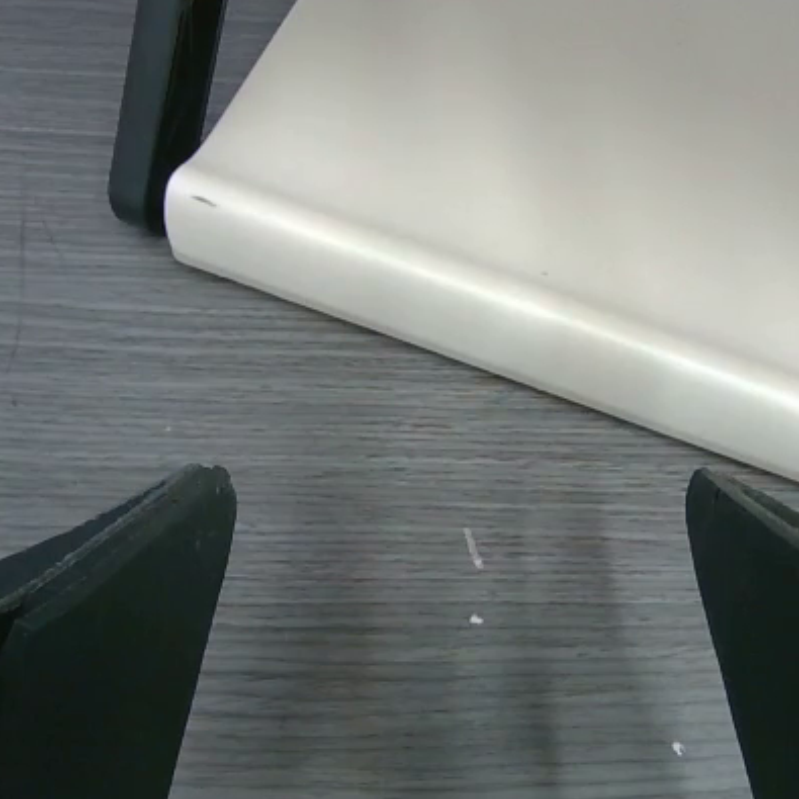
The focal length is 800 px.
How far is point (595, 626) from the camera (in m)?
0.194
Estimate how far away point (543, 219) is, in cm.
21.4
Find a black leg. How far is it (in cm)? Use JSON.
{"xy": [176, 47], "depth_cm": 19.8}
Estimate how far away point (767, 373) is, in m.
0.200
